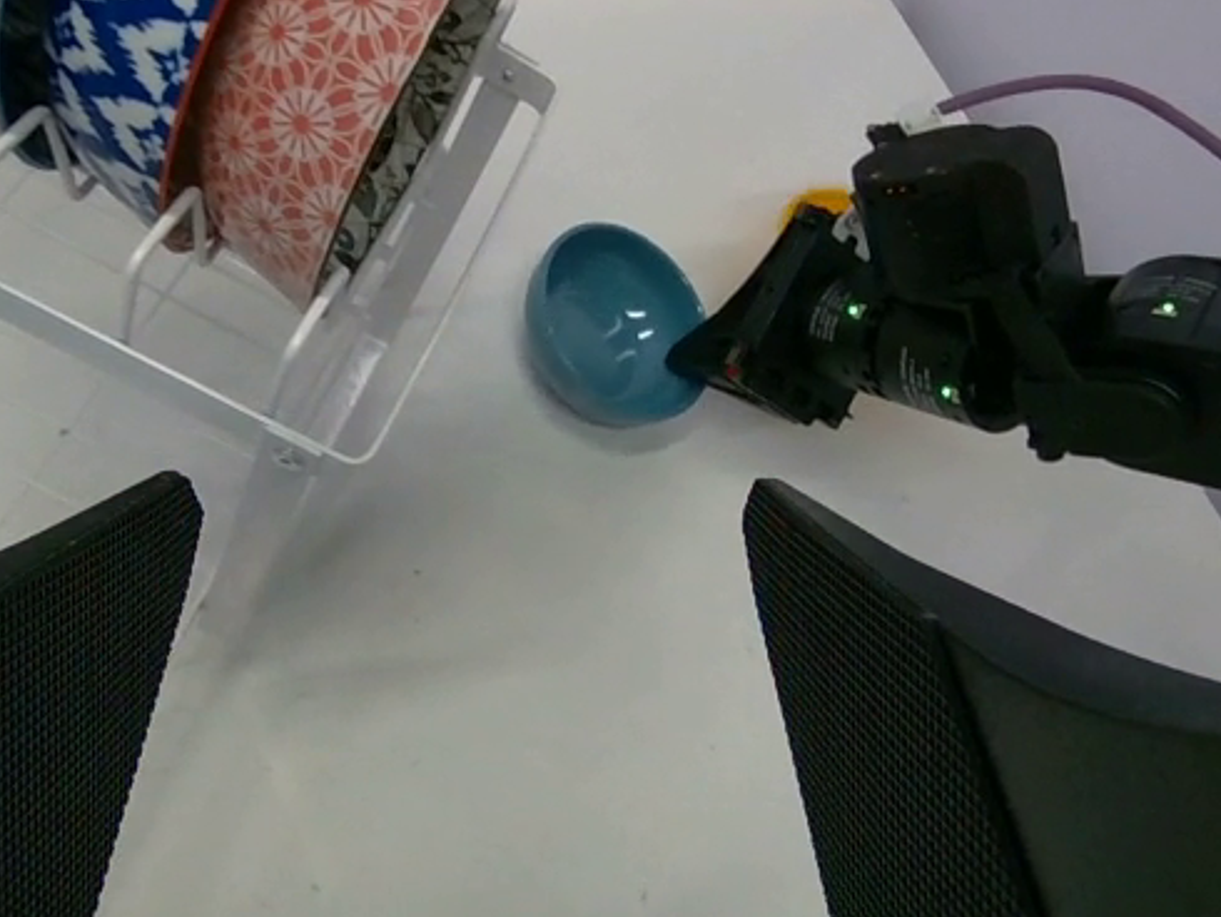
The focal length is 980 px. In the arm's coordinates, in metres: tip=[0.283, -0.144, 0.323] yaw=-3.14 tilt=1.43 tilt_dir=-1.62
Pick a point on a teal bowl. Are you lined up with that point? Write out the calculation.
Teal bowl: pixel (611, 300)
Going straight down, the gripper lands at: (226, 786)
Error right in the picture ≈ 0.173 m
Error up in the picture ≈ 0.274 m
Picture right, in the arm's axes = (cos(yaw), sin(yaw)) = (cos(-3.14), sin(-3.14)) = (-1.000, -0.002)
Picture up, in the arm's axes = (-sin(yaw), cos(yaw)) = (0.002, -1.000)
Move = error right * picture right + error up * picture up = 0.173 * (-1.000, -0.002) + 0.274 * (0.002, -1.000) = (-0.172, -0.274) m
Target = tip + move = (0.283, -0.144) + (-0.172, -0.274) = (0.111, -0.418) m
Length of the move = sqrt((-0.172)^2 + (-0.274)^2) = 0.324 m
Lined up (within 0.02 m)? 0.324 >= 0.02, so no
